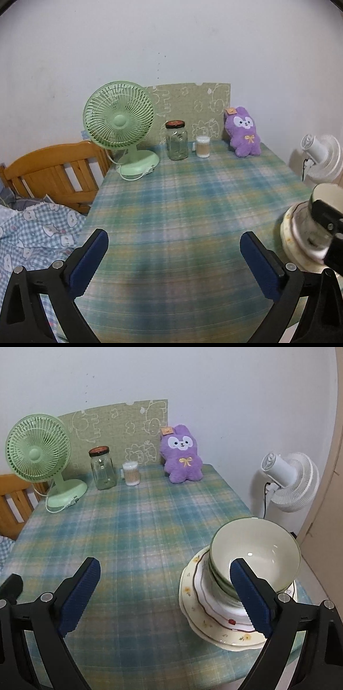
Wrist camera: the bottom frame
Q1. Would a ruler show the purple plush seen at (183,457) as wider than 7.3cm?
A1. Yes

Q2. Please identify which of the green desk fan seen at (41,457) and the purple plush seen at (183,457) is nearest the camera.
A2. The green desk fan is closer.

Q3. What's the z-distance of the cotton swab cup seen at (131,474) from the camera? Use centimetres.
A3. The camera is 58.6cm from the cotton swab cup seen at (131,474).

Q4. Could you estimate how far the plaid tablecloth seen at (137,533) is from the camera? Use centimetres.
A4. I'd estimate 42.6cm.

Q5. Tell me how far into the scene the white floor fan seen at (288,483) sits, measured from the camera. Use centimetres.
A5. Depth: 62.7cm.

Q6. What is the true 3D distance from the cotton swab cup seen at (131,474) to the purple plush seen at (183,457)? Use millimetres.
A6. 183mm or so.

